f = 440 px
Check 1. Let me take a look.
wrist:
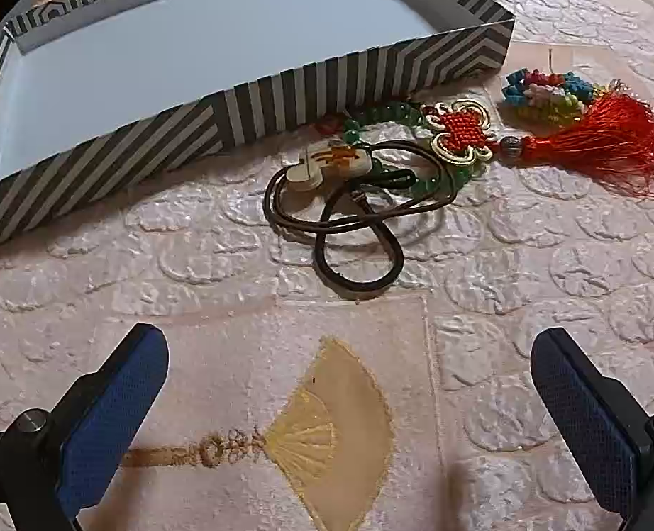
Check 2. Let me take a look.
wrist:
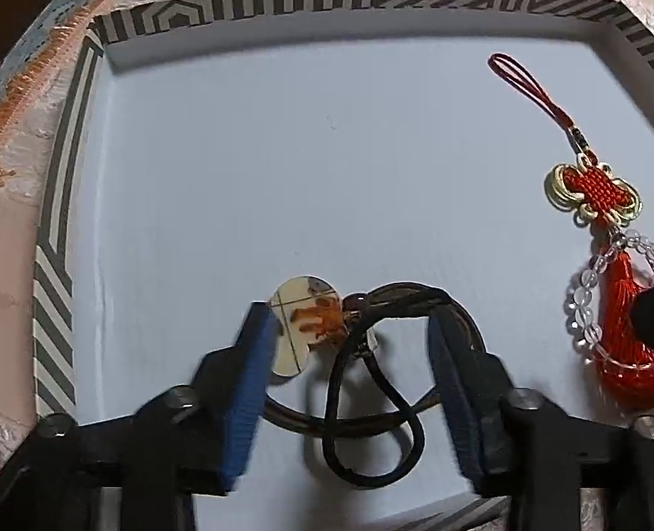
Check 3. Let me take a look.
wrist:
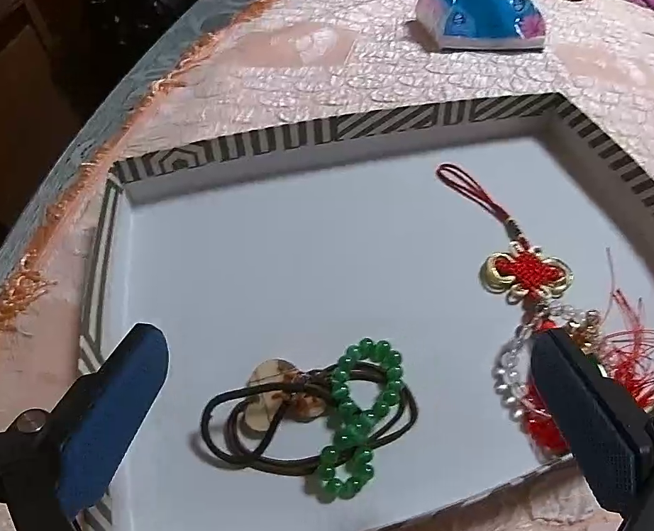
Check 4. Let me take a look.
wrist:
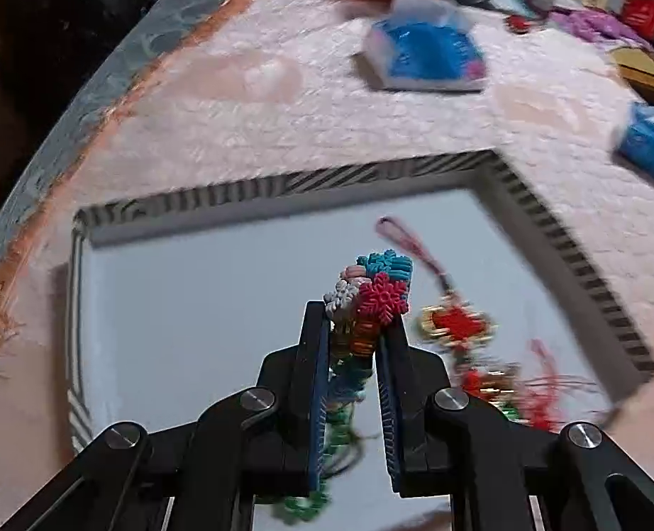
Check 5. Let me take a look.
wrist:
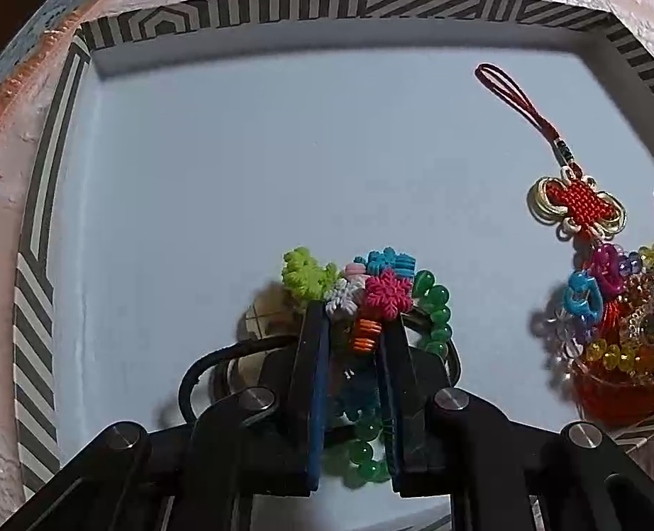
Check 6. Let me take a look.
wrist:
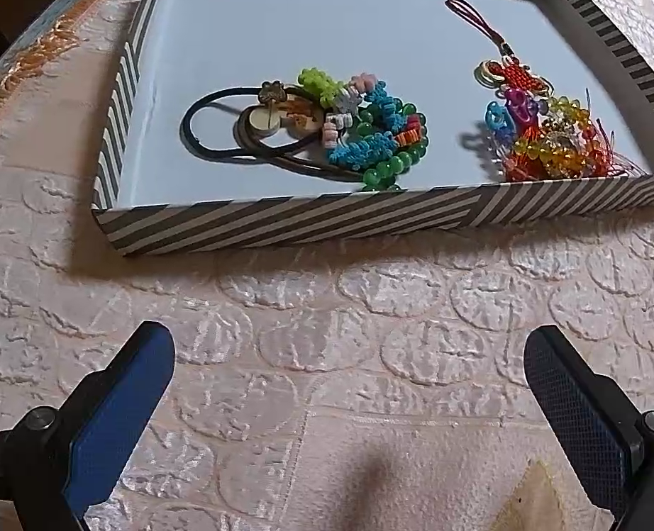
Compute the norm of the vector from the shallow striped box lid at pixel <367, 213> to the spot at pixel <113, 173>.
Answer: about 4.0 in
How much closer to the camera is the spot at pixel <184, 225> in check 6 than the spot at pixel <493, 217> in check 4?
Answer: 7.3 in
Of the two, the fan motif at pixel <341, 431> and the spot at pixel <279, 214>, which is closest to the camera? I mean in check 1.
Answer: the fan motif at pixel <341, 431>
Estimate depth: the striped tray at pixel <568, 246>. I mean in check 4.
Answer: about 11.2 in
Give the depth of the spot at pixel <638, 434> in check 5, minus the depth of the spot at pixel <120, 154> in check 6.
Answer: -2.2 in
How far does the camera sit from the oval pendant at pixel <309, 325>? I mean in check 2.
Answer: about 5.6 in
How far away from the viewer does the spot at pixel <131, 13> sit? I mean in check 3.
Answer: about 23.7 in
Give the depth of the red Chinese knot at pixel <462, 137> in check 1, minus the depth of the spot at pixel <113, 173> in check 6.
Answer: 1.3 in
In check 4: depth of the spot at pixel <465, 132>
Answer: about 16.3 in
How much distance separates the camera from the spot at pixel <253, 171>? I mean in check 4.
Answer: about 13.6 in
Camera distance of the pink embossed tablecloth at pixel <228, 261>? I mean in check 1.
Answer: about 7.0 in
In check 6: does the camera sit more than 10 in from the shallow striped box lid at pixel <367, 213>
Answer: no
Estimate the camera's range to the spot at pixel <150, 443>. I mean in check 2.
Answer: about 2.7 in
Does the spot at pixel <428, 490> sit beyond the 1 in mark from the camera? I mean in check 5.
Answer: yes
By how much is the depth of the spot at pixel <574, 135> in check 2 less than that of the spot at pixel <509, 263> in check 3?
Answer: 1.4 in
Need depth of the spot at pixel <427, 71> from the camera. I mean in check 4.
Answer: about 17.6 in
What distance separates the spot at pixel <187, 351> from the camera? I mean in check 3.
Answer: about 8.2 in
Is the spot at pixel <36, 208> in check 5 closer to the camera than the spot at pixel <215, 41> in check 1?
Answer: yes
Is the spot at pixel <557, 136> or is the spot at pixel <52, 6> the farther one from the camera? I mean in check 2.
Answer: the spot at pixel <52, 6>
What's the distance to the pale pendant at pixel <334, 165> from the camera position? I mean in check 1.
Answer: about 7.3 in
